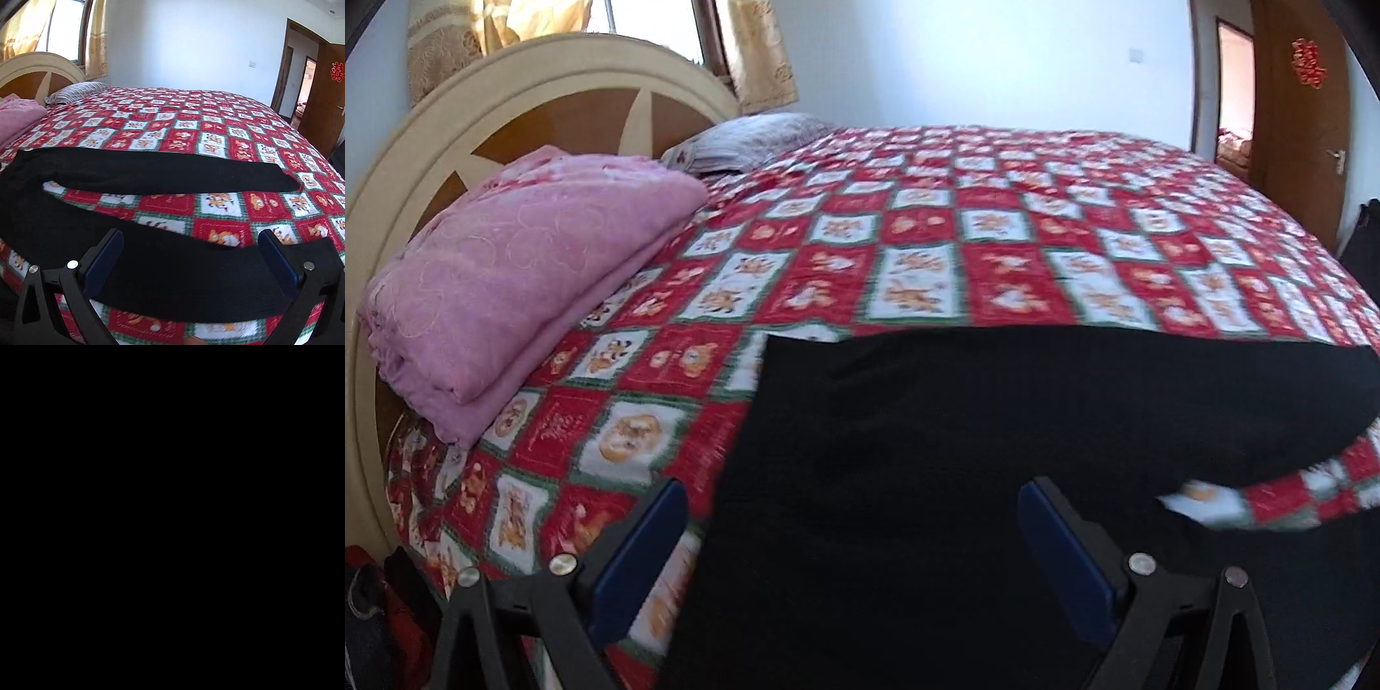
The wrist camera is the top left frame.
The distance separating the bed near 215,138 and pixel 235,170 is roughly 6.5 inches.
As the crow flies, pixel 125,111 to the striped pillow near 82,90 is 31.5 inches.
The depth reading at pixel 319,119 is 64.1 inches.
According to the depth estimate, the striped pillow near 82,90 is 43.2 inches from the camera.
